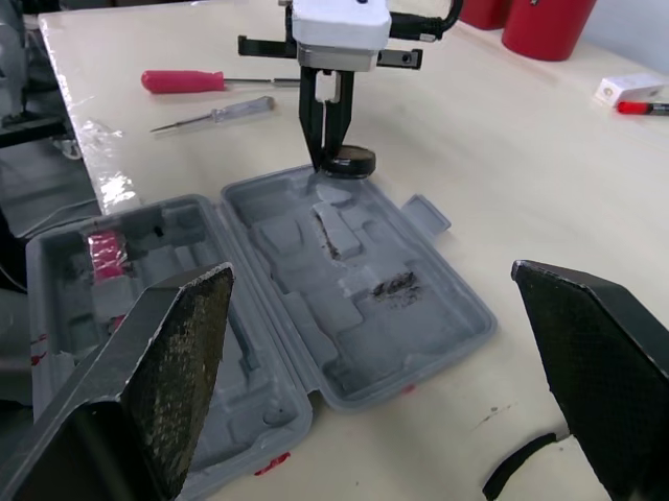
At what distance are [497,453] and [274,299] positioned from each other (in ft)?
0.496

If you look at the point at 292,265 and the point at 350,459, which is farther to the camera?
the point at 292,265

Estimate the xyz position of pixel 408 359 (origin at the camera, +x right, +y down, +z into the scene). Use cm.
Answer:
(4.2, 6.4, 23.9)

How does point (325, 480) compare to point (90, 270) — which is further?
point (90, 270)

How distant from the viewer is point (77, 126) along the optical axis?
0.402 m

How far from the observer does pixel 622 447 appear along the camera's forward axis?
6.5 centimetres

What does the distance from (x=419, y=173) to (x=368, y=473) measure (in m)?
0.259

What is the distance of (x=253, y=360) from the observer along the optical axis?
9.04 inches

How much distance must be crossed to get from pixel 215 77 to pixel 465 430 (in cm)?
42.3

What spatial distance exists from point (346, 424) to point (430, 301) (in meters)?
0.097

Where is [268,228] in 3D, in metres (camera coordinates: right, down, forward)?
(-0.050, -0.017, 0.304)

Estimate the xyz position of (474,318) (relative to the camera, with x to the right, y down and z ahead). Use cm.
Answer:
(8.7, 4.3, 25.7)

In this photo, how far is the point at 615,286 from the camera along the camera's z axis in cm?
7.3

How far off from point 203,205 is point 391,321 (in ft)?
0.524

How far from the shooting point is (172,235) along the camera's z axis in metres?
0.299

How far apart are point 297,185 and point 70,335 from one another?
187 millimetres

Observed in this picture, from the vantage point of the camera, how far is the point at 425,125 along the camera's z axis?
17.26 inches

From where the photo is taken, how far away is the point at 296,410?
210 mm

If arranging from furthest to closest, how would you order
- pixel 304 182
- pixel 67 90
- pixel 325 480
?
pixel 67 90
pixel 304 182
pixel 325 480

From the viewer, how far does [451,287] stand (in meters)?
0.271

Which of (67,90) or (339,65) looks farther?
(67,90)

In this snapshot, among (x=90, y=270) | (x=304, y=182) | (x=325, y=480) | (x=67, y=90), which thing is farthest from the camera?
(x=67, y=90)

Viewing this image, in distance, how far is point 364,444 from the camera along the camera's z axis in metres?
0.213
